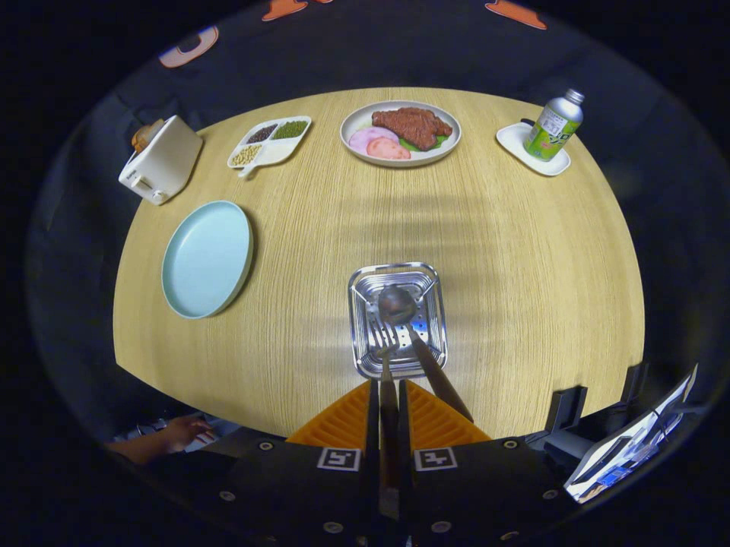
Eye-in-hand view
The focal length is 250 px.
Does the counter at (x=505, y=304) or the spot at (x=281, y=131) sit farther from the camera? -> the spot at (x=281, y=131)
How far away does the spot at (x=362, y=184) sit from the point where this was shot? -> 34.5 cm
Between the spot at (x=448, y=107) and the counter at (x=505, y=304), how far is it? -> 44.9 cm
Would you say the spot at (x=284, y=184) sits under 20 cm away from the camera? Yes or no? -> no
